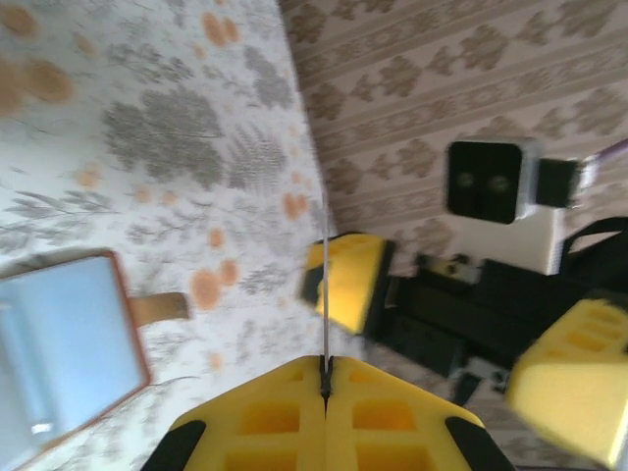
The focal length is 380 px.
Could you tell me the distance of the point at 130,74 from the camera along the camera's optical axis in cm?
32.2

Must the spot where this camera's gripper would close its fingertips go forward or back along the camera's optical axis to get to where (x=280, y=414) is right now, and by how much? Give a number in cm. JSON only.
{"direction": "back", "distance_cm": 2.3}

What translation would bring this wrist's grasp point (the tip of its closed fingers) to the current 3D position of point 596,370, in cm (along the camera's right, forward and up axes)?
(7.7, 1.3, -0.4)

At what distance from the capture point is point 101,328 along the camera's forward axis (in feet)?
0.828

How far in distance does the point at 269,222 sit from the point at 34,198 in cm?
27.6

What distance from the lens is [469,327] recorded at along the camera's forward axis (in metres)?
0.199

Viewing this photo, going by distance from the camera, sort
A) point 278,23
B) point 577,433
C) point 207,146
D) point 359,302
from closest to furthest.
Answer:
point 577,433 < point 359,302 < point 207,146 < point 278,23

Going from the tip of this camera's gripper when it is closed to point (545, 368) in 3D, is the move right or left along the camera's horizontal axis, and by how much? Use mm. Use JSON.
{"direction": "right", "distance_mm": 64}

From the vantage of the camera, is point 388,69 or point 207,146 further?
point 388,69

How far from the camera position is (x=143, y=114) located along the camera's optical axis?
0.330 metres

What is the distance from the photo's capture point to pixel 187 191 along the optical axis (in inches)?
14.27

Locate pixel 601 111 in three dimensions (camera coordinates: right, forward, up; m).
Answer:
(0.410, 0.547, 0.180)

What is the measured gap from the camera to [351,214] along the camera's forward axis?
2.383ft

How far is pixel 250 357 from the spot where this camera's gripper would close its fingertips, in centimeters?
33.3

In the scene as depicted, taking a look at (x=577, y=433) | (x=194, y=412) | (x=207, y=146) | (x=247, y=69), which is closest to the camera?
(x=194, y=412)

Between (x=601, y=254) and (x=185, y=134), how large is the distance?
350 millimetres

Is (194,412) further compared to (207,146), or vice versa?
(207,146)

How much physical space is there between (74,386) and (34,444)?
3.3 centimetres

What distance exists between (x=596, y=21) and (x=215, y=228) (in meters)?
0.591

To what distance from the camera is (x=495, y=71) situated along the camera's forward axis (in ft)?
1.933

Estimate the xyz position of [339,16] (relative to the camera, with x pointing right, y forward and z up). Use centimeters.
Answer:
(3.8, 66.3, 38.4)

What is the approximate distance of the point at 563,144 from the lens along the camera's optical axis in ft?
1.878

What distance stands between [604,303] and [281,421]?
13.4 cm

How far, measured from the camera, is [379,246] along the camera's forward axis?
0.214 metres

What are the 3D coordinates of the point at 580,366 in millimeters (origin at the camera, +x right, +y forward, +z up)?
(75, 107, -37)

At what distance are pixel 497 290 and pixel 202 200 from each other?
28.5cm

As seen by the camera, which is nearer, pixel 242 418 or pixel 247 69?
pixel 242 418
